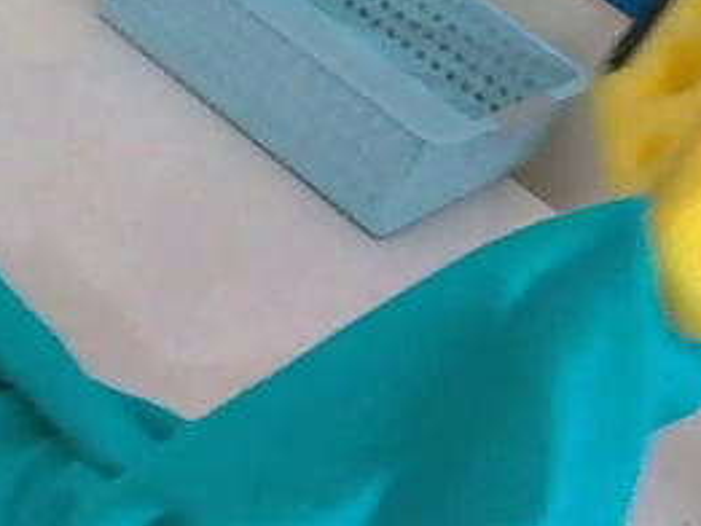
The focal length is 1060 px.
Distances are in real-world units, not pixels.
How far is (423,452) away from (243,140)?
1.923ft

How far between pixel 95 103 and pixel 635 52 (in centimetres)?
56.7

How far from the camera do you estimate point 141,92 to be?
68.9cm

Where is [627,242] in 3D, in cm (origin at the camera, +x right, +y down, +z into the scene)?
(2.9, -0.2, 10.9)

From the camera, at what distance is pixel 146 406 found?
0.449 meters

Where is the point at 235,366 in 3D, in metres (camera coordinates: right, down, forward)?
(-0.058, 0.053, 0.533)

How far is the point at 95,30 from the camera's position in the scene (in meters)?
0.729

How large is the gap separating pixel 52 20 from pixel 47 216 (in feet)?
0.667

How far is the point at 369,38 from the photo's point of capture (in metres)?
0.842

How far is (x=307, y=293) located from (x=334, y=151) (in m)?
0.100

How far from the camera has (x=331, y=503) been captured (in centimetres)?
11.7

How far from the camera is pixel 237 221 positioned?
62.5cm

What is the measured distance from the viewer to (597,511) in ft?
0.355

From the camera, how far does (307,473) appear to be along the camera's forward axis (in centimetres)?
12.0

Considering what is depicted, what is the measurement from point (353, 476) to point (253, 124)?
0.577 m

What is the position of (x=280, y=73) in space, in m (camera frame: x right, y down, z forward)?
(-0.042, -0.113, 0.652)

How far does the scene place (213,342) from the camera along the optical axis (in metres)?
0.541
